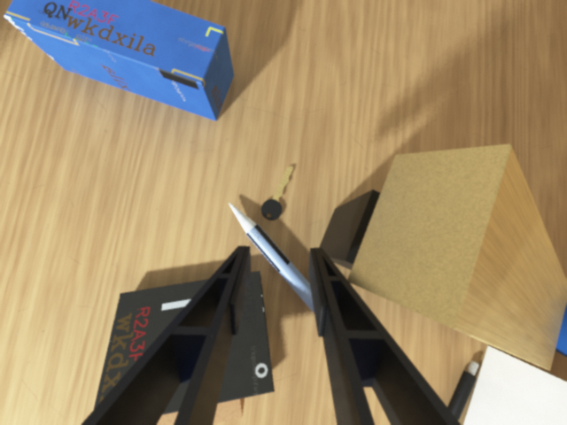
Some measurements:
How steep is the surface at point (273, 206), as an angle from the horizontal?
0°.
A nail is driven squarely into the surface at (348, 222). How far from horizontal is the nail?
0°.
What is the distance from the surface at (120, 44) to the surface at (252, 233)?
16 centimeters.
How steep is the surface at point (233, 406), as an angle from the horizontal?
0°.
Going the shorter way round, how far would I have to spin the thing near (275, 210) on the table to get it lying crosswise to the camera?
74°.
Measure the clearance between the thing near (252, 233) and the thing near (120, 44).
8 centimeters.
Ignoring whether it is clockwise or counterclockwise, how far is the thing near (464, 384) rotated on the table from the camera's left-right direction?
59°.
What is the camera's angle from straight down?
9°.
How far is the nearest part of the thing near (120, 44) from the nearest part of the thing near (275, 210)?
8 centimeters.
